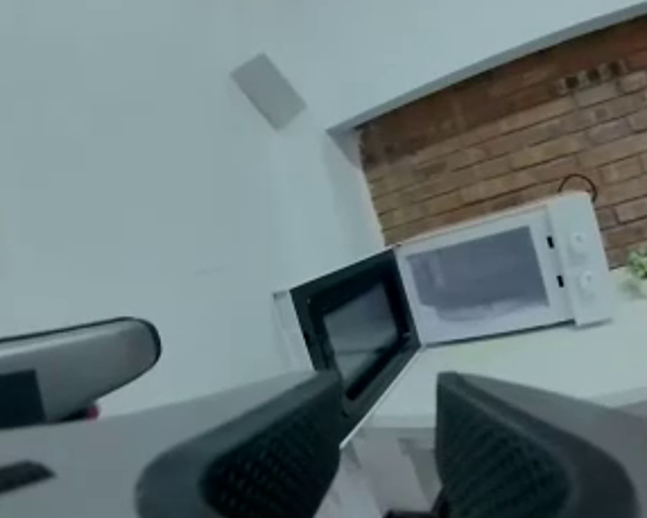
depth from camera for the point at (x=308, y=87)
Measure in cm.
103

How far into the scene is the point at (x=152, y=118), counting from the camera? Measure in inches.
29

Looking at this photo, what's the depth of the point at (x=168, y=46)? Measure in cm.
80

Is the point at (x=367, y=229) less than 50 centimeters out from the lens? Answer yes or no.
no

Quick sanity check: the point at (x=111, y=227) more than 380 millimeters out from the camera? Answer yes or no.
yes

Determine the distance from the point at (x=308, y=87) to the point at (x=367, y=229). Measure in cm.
51

